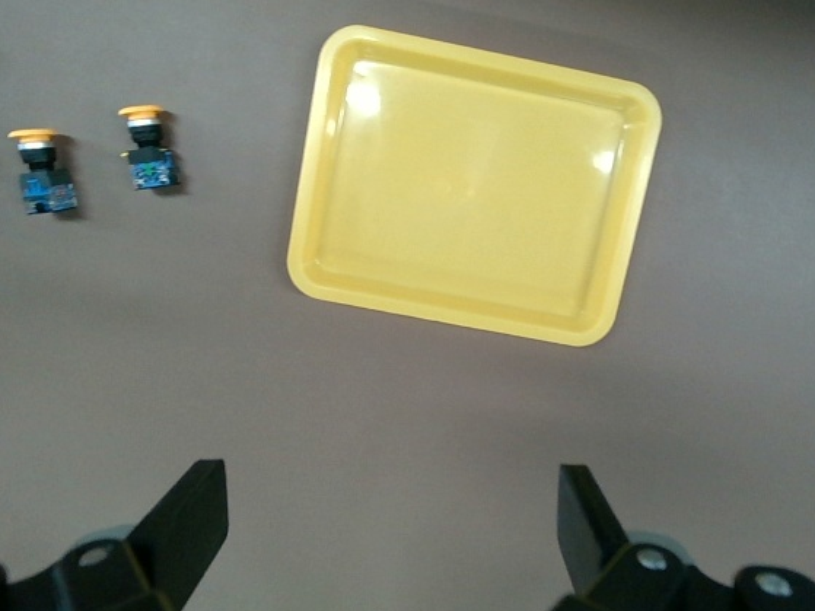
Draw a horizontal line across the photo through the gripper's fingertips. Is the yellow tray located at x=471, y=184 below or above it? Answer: above
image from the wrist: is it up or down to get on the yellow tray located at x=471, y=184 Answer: up
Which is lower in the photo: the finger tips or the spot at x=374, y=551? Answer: the spot at x=374, y=551
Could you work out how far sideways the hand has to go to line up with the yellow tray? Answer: right 52 millimetres
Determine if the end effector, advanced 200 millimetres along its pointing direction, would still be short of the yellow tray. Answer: yes
